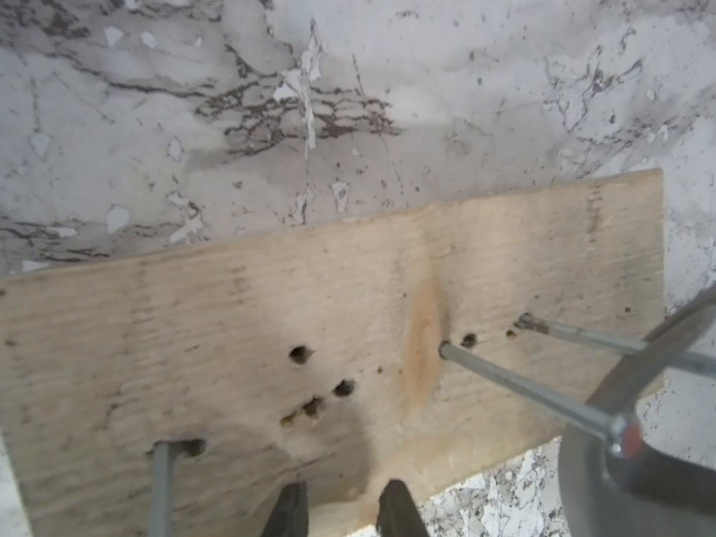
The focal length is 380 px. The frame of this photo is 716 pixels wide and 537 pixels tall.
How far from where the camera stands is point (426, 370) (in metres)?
0.101

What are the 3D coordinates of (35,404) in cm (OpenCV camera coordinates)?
(-6.1, 2.4, 6.8)

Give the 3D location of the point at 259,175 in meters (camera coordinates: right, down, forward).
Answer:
(-0.032, -0.028, 0.122)

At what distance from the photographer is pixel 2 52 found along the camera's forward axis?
0.305 ft

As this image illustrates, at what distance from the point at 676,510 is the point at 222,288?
0.359ft

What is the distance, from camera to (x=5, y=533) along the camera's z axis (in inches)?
4.01

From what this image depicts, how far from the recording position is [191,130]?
0.113 m

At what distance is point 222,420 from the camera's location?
0.081m

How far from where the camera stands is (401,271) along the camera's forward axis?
9.6 cm

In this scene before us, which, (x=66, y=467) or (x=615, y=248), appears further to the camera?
(x=615, y=248)

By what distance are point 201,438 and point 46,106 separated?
9.1cm

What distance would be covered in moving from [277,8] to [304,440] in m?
0.119

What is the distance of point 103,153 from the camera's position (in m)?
0.104

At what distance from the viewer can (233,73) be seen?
0.116m

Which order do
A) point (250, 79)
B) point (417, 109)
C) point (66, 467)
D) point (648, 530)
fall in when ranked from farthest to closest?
point (417, 109)
point (250, 79)
point (648, 530)
point (66, 467)

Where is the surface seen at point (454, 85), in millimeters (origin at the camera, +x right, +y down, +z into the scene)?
(36, -64, 149)

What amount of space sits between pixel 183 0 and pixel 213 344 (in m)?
0.094

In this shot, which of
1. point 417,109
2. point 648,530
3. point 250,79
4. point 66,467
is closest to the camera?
point 66,467

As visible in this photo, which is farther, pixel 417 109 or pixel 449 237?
pixel 417 109

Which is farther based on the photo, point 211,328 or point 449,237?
point 449,237

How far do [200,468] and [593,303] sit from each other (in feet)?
0.394

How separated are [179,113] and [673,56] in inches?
9.02

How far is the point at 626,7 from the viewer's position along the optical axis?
18.2 centimetres
